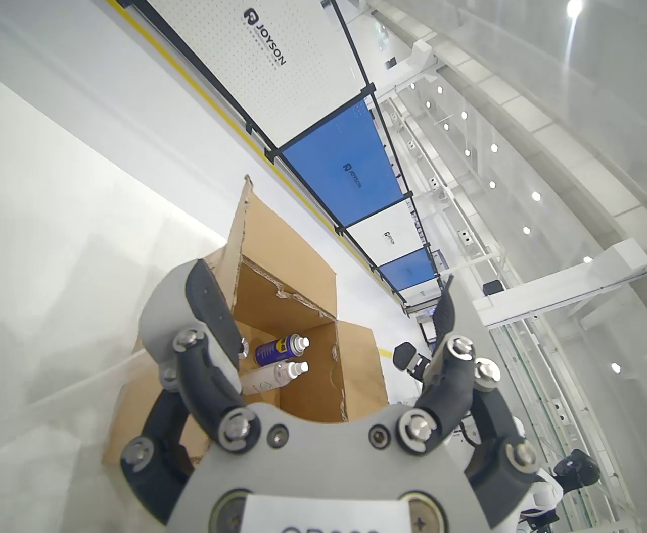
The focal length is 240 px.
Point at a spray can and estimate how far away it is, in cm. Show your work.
Position in the image: (293, 344)
Edges: (254, 356), (309, 341)
Apparent size = √((309 - 254)² + (356 - 341)²) = 57 px
True size ≈ 12.0 cm
Depth = focal length × true size / apparent size = 240 × 12.0 / 57 = 50.5 cm
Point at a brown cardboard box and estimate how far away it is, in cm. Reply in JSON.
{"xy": [279, 289], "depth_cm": 42.4}
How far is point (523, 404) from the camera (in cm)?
757.1
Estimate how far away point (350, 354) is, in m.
0.523
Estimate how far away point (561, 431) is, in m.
7.004
